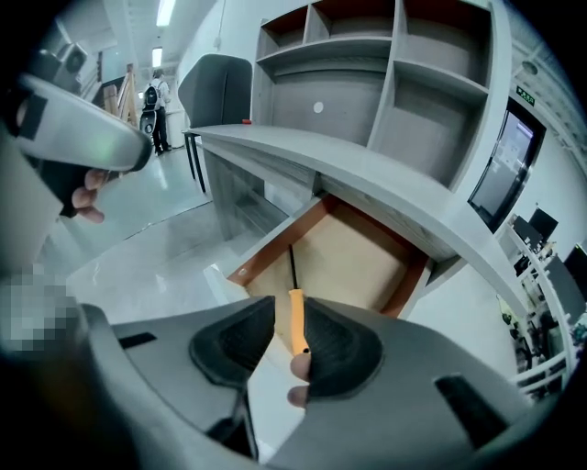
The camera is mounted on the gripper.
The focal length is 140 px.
### Pixel [393, 296] and the open drawer at [367, 261]: distance (cm)? Return JSON.
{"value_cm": 6.8}

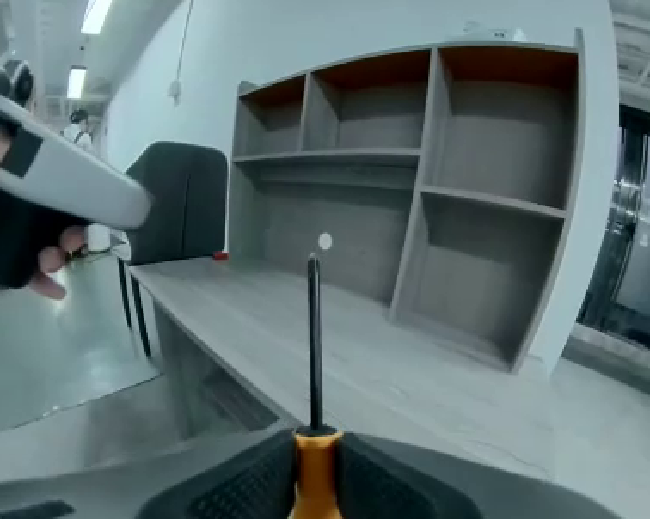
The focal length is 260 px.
### Pixel [351, 409] and the screwdriver at [315, 487]: distance (cm)? Return JSON.
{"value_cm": 20.0}

